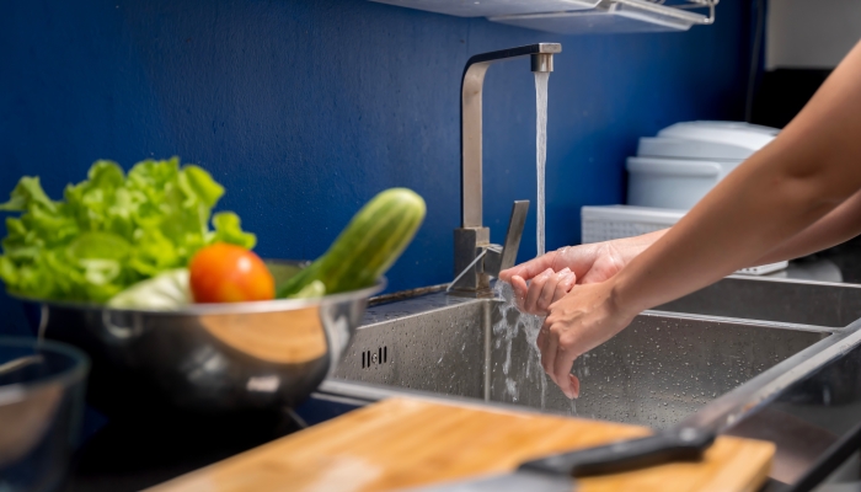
Question: Find the distance between the cucumber and the camera. Give it in inches.
Answer: 41.8 in

Question: What's the difference between how far the chrome faucet @ [471, 178] is and how far the red tomato @ [229, 276] is from the camera (inches)?
Answer: 26.0 in

Question: How much more distant from the viewpoint is the white plastic container @ [640, 225] than the stainless steel bowl @ [212, 348] (inches)?
Answer: 39.1 in

